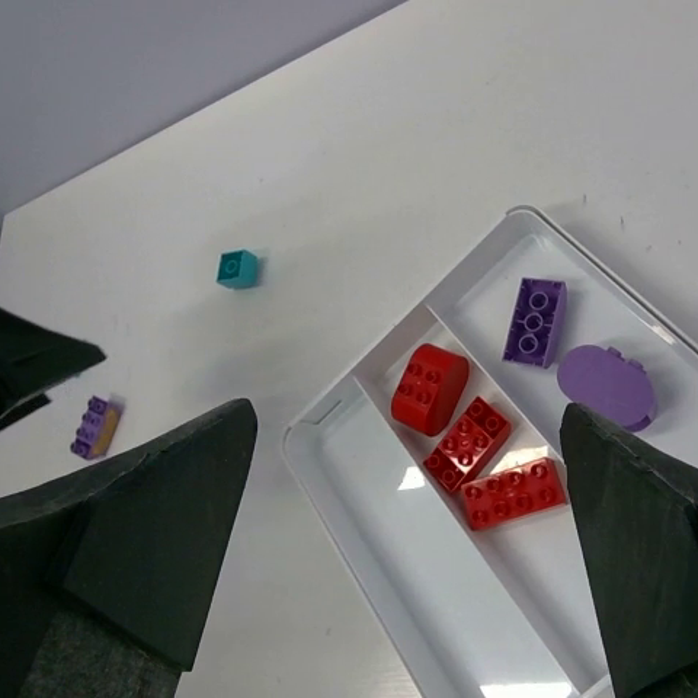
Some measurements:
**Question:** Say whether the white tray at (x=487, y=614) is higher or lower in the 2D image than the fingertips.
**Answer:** lower

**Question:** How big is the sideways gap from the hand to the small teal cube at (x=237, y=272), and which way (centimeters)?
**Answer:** left by 17.9 centimeters

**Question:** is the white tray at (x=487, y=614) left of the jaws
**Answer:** no

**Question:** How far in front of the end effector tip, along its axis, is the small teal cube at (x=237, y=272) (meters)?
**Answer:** 0.324 meters

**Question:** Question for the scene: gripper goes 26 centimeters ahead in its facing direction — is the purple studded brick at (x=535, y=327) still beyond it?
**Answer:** no

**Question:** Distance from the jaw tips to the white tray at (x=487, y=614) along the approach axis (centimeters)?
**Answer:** 2.5 centimeters

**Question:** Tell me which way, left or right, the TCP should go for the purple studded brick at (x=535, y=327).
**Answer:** right

